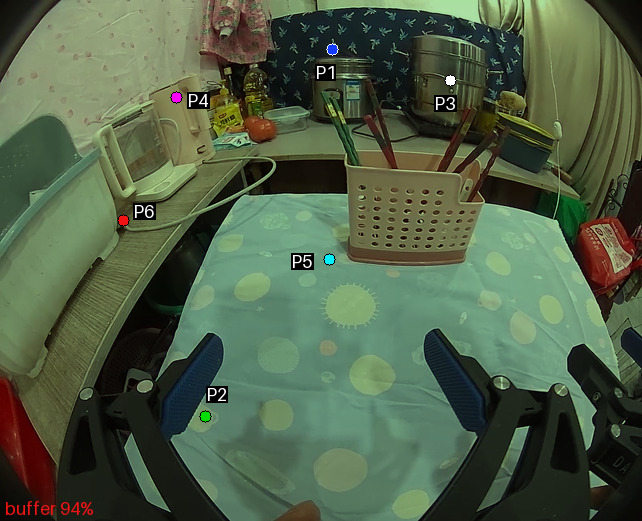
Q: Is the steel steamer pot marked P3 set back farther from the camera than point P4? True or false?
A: true
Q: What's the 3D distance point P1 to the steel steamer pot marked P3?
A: 57.0 centimeters
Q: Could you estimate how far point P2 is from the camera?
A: 20.4 centimeters
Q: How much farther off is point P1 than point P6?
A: 41.5 centimeters
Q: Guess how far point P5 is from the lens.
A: 36.1 centimeters
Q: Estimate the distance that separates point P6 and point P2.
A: 39.8 centimeters
